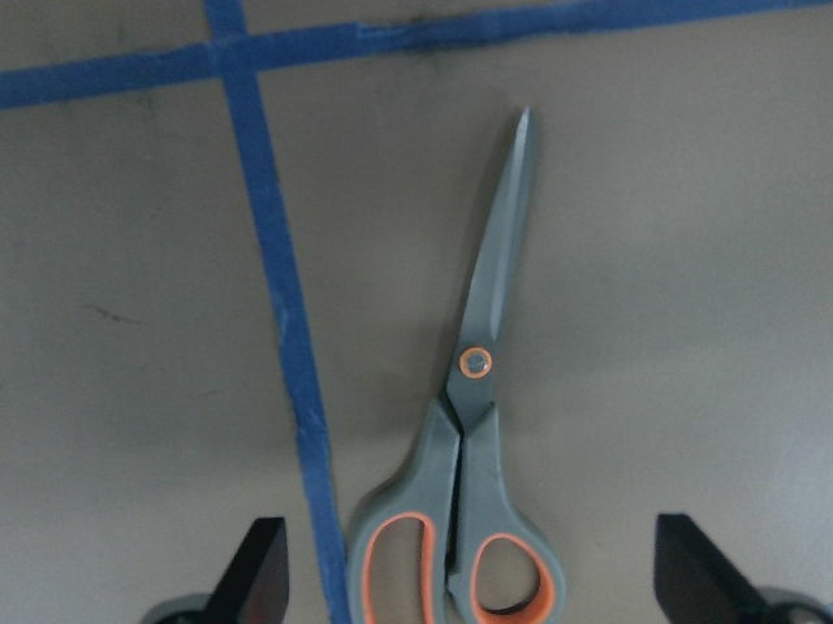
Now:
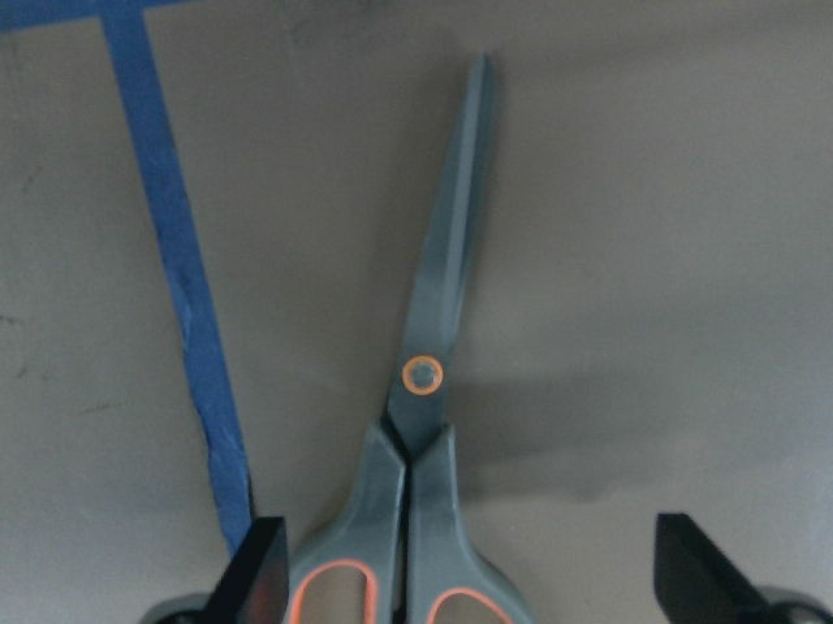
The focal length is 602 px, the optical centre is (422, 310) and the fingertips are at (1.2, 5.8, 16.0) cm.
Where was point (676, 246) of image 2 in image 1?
[674, 257]
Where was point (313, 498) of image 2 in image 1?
[382, 463]
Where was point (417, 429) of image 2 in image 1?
[469, 406]
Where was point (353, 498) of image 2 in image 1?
[416, 462]
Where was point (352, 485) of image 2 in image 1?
[415, 451]
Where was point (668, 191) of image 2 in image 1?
[668, 214]
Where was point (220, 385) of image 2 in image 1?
[308, 372]
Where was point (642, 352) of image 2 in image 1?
[646, 342]
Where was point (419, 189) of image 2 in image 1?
[474, 215]
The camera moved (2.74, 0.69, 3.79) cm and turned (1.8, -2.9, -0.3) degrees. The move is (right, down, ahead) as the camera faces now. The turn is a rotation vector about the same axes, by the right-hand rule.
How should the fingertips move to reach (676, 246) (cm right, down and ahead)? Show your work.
Same point in image 1: (674, 257)
Lens distortion: small
With the camera's turn undone = (674, 257) rotated by (-1.8, 2.9, 0.3) degrees = (710, 276)
Disparity in x = 710 − 676 = 34 px
Pixels from centre = 710 − 422 = 288 px
Depth = (focal length × move right − pixels from centre × move ahead) / disparity = (602 × 2.74 − 288 × 3.79) / 34 = (1649.48 − 1091.52) / 34 = 557.96 / 34 = 16.4 cm
Right of the camera = (x − centre x) × depth / focal length = (676 − 422) × 16.4 / 602 = 6.9 cm
Down from the camera = (y − centre y) × depth / focal length = (246 − 310) × 16.4 / 602 = -1.7 cm
From the fingertips = (right, down, depth) − fingertips = (6.9, -1.7, 16.4) − (1.2, 5.8, 16.0) = (5.7, -7.5, 0.4) cm
Would closing now pinch that exact spot? no
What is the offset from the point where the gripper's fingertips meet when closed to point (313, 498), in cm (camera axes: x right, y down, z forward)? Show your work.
Same point in image 1: (382, 463)
Lens distortion: small
With the camera's turn undone = (382, 463) rotated by (-1.8, 2.9, 0.3) degrees = (411, 483)
Disparity in x = 411 − 313 = 98 px
Pixels from centre = 411 − 422 = -11 px
Depth = (focal length × move right − pixels from centre × move ahead) / disparity = (602 × 2.74 − (-11) × 3.79) / 98 = (1649.48 − (-41.69)) / 98 = 1691.17 / 98 = 17.3 cm
Right of the camera = (x − centre x) × depth / focal length = (313 − 422) × 17.3 / 602 = -3.1 cm
Down from the camera = (y − centre y) × depth / focal length = (498 − 310) × 17.3 / 602 = 5.4 cm
From the fingertips = (right, down, depth) − fingertips = (-3.1, 5.4, 17.3) − (1.2, 5.8, 16.0) = (-4.3, -0.4, 1.3) cm
Would closing now pinch that exact spot? maybe
